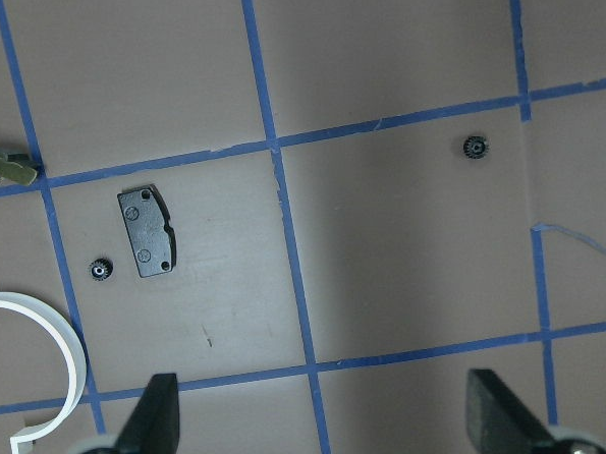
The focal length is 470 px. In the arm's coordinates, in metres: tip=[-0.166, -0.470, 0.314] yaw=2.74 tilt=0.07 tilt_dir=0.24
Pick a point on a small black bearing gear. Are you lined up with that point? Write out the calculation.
Small black bearing gear: pixel (476, 146)
Where the gripper would land: (312, 223)
Error right in the image ≈ 0.157 m
Error up in the image ≈ 0.075 m
Image right, in the arm's axes = (cos(yaw), sin(yaw)) = (cos(2.74), sin(2.74)) = (-0.920, 0.391)
Image up, in the arm's axes = (-sin(yaw), cos(yaw)) = (-0.391, -0.920)
Move = error right * image right + error up * image up = 0.157 * (-0.920, 0.391) + 0.075 * (-0.391, -0.920) = (-0.174, -0.008) m
Target = tip + move = (-0.166, -0.470) + (-0.174, -0.008) = (-0.340, -0.478) m
Distance to move = sqrt((-0.174)^2 + (-0.008)^2) = 0.174 m
Lined up (within 0.02 m)? 0.174 >= 0.02, so no
